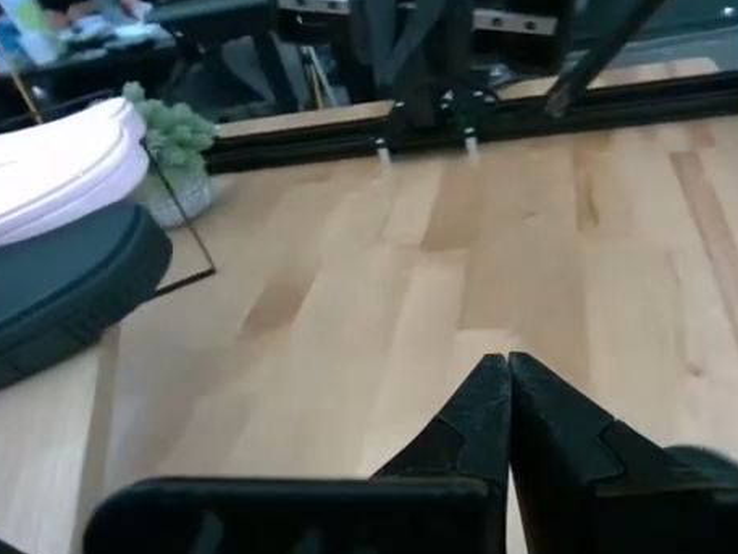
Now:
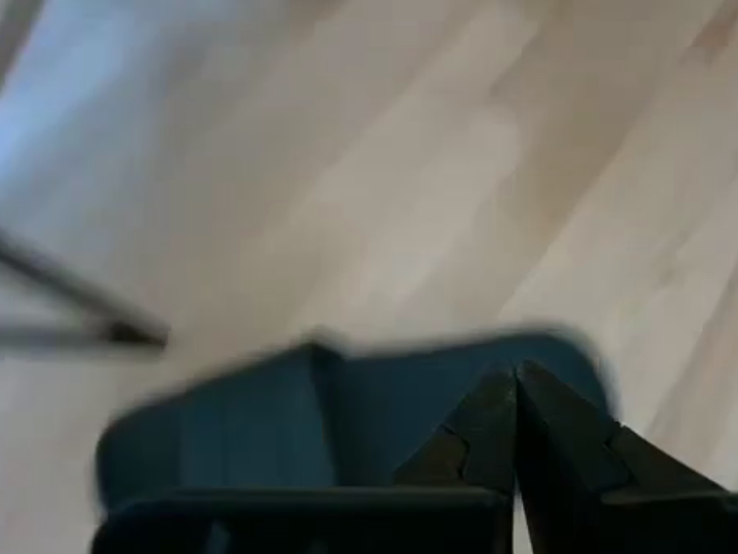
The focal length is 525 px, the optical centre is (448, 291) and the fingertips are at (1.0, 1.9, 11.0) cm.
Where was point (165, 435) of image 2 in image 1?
out of view
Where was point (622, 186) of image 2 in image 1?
[608, 321]
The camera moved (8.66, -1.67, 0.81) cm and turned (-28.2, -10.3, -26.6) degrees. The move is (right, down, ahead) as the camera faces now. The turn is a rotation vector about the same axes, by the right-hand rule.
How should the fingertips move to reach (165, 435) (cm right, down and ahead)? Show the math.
In image 1: out of view, so can't triangulate
Estimated depth ≈ 22.2 cm
Right of the camera = (x - centre x) · depth / focal length = (165 - 448) · 22.2 / 525 = -12.0 cm
Down from the camera = (y - centre y) · depth / focal length = (435 - 291) · 22.2 / 525 = 6.1 cm
Offset = (right, down, depth) - fingertips = (-12.0, 6.1, 22.2) - (1.0, 1.9, 11.0) = (-13.0, 4.2, 11.2) cm
Is that point where the fingertips would close? no
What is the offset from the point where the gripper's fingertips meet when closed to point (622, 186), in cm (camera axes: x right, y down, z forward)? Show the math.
In image 1: (608, 321)
Lens distortion: small
Corrected for the turn = (608, 321) rotated by (28.2, 10.3, 26.6) degrees = (759, 157)
Shift in x = 759 - 622 = 137 px
Pixels from centre = 759 - 448 = 311 px
Depth = (focal length · move right - pixels from centre · move ahead) / shift = (525 · 8.66 - 311 · 0.81) / 137 = (4546.5 - 251.91) / 137 = 4294.59 / 137 = 31.3 cm
Right of the camera = (x - centre x) · depth / focal length = (622 - 448) · 31.3 / 525 = 10.4 cm
Down from the camera = (y - centre y) · depth / focal length = (186 - 291) · 31.3 / 525 = -6.3 cm
Offset = (right, down, depth) - fingertips = (10.4, -6.3, 31.3) - (1.0, 1.9, 11.0) = (9.4, -8.2, 20.3) cm
Is that point where the fingertips would close? no
